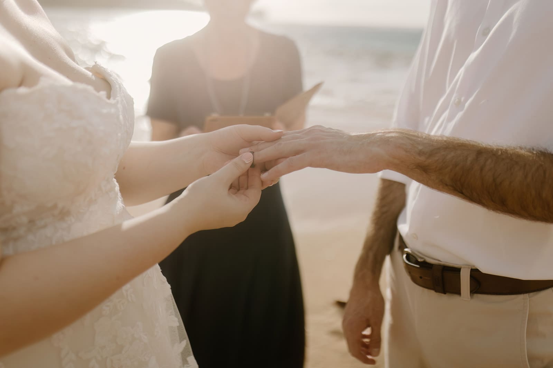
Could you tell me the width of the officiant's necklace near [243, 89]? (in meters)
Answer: Around 0.100 meters across.
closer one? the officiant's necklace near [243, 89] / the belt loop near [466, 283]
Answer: The belt loop is in front.
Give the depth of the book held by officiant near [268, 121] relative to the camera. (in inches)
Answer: Maybe 41.0 inches.
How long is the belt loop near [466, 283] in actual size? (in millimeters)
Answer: About 53 millimeters, I think.
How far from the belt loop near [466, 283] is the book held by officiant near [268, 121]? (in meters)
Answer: Close to 0.468 meters.
